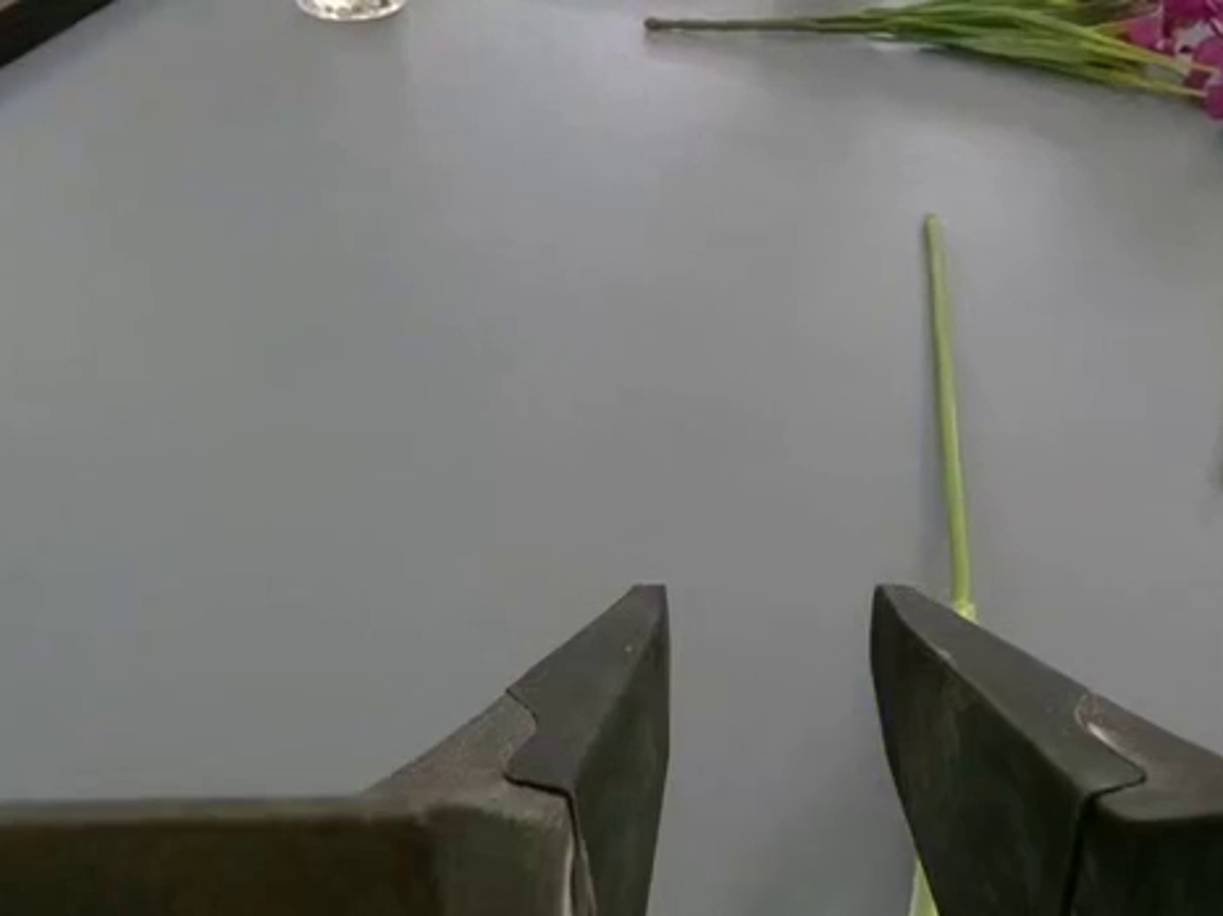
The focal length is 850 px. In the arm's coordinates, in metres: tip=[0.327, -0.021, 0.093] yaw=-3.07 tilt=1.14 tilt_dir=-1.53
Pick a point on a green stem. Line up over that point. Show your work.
Green stem: at (932, 224)
Going straight down, the gripper lands at: (709, 896)
Offset right in the picture ≈ 0.089 m
Offset up in the picture ≈ 0.245 m
Picture right, in the arm's axes = (cos(yaw), sin(yaw)) = (cos(-3.07), sin(-3.07)) = (-0.997, -0.072)
Picture up, in the arm's axes = (-sin(yaw), cos(yaw)) = (0.072, -0.997)
Move = offset right · picture right + offset up · picture up = 0.089 · (-0.997, -0.072) + 0.245 · (0.072, -0.997) = (-0.071, -0.251) m
New position = tip + move = (0.327, -0.021) + (-0.071, -0.251) = (0.256, -0.272) m
Distance to move = √((-0.071)² + (-0.251)²) = 0.261 m
Lined up already (within 0.02 m)? 0.261 ≥ 0.02, so no
